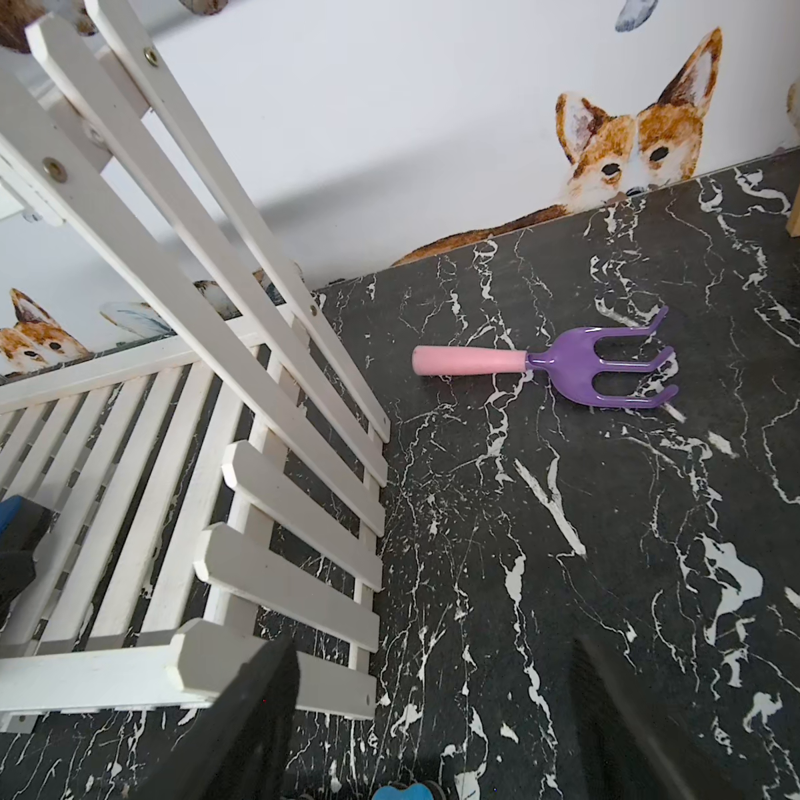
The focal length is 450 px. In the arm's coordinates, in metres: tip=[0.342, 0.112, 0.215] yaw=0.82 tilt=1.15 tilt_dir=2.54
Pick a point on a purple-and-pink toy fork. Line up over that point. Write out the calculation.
Purple-and-pink toy fork: pixel (571, 362)
Going straight down, the gripper lands at: (550, 736)
Offset right in the picture: about 0.053 m
Offset up in the picture: about 0.230 m
Picture right, in the arm's axes = (cos(yaw), sin(yaw)) = (cos(0.82), sin(0.82)) = (0.682, 0.731)
Picture up, in the arm's axes = (-sin(yaw), cos(yaw)) = (-0.731, 0.682)
Move = offset right * picture right + offset up * picture up = 0.053 * (0.682, 0.731) + 0.230 * (-0.731, 0.682) = (-0.132, 0.196) m
New position = tip + move = (0.342, 0.112) + (-0.132, 0.196) = (0.210, 0.308) m
Distance to move = sqrt((-0.132)^2 + 0.196^2) = 0.236 m
Lined up to begin with (within 0.02 m)? 0.236 >= 0.02, so no
